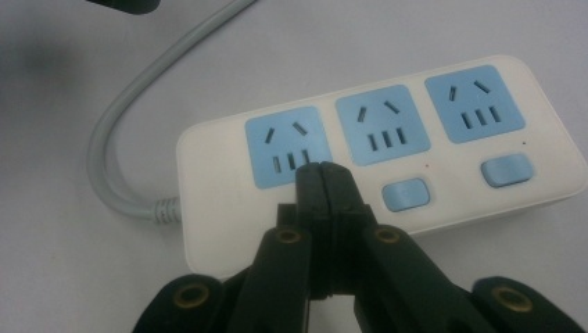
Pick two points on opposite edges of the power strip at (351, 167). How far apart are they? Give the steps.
Physical size ≈ 16.4 cm
Opposite edges: (182, 205), (560, 122)
Apparent size = sqrt((560 - 182)^2 + (205 - 122)^2) = 387 px
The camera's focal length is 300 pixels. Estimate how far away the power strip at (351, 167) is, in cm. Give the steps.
Depth = focal length * physical size / apparent size = 300 * 16.4 / 387 = 12.7 cm
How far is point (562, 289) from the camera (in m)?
0.13
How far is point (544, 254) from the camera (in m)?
0.14
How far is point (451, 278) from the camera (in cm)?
13.7
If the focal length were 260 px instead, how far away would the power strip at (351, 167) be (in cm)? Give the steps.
Depth = focal length * physical size / apparent size = 260 * 16.4 / 387 = 11.0 cm
